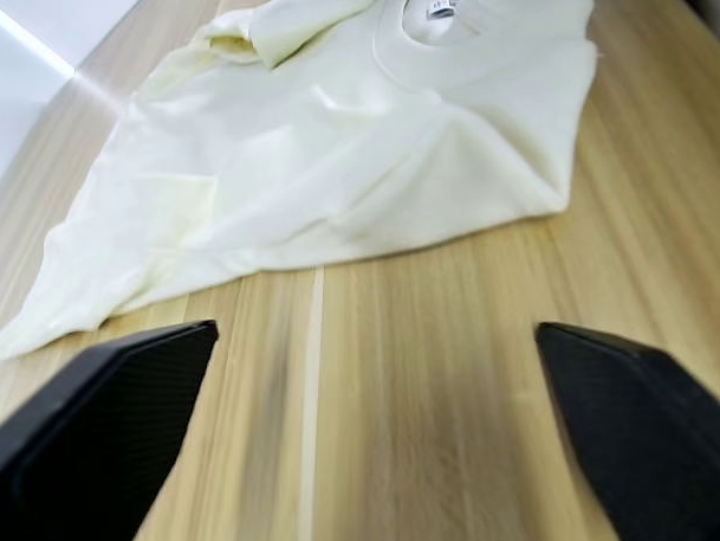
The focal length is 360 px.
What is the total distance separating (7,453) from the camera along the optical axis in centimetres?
4.6

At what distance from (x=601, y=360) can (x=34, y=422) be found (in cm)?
9.6

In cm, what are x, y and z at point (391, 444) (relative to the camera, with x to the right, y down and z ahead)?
(1.0, 5.6, 11.1)

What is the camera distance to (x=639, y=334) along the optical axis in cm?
9.2

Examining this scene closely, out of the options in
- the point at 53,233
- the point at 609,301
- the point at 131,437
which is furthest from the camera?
the point at 53,233

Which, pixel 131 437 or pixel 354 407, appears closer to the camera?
pixel 131 437

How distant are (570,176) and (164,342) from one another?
0.124m

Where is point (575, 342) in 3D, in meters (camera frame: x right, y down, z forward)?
(0.048, 0.016, 0.078)

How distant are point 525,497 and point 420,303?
64mm

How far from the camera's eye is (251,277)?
177mm

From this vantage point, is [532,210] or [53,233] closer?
[532,210]

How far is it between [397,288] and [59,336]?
249 mm

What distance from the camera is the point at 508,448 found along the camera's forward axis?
95 mm

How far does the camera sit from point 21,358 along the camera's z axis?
0.268 metres

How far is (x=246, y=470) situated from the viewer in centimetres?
13.3

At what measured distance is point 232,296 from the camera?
17.9cm

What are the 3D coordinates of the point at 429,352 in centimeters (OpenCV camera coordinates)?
(2.3, 2.7, 11.7)

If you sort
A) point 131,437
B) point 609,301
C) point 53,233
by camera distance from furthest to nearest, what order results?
point 53,233 > point 609,301 > point 131,437

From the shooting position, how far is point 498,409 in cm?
10.1

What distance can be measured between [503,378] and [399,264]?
0.180 ft

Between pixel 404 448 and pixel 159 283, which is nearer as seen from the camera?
pixel 404 448

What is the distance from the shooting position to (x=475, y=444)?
0.100 meters

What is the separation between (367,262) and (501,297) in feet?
0.177
